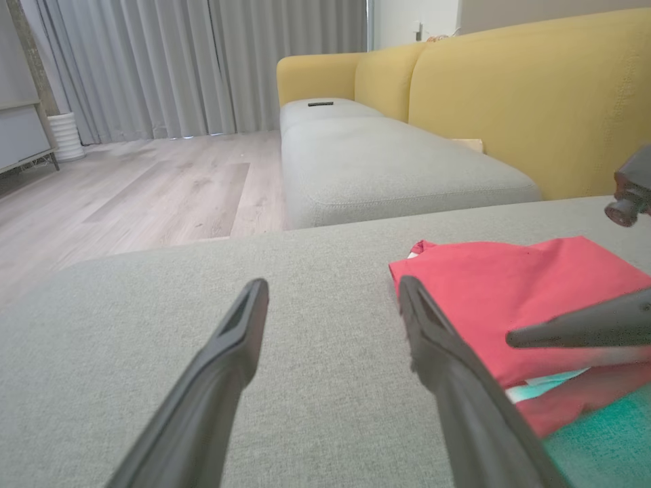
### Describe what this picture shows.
A robot gripper is held over a grey sofa seat with folded red cloth on the right, in a room with a yellow sofa back, a light floor and curtains.

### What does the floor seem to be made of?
It seems to be made of pale wood or wood-look planks.

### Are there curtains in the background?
Yes, there are long grey curtains at the back of the room.

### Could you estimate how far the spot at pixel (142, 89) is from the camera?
3385 mm.

